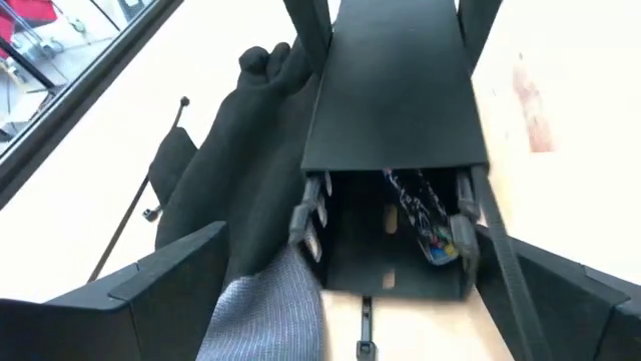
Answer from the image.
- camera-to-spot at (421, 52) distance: 11.3 cm.
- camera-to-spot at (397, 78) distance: 10.7 cm.
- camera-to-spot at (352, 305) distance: 11.7 cm.
